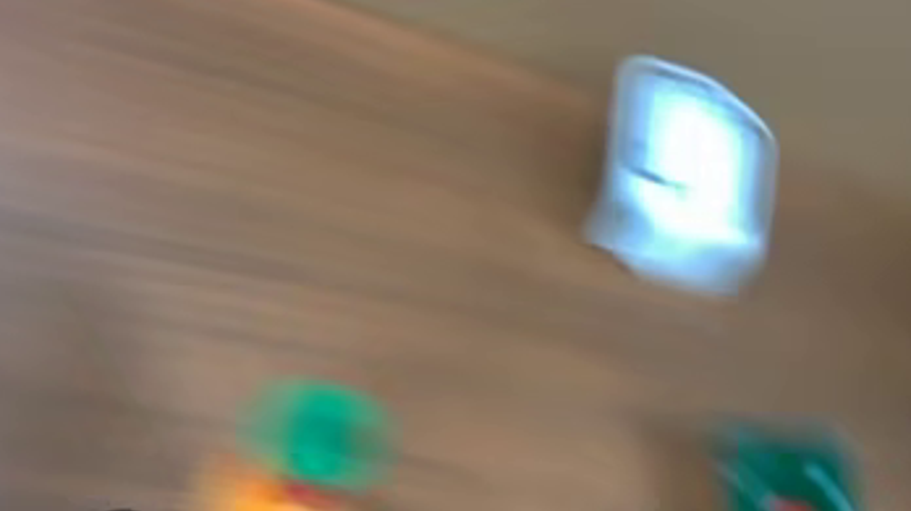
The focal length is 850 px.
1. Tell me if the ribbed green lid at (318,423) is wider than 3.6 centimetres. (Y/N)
Y
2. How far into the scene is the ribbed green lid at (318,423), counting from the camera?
~48.3 centimetres
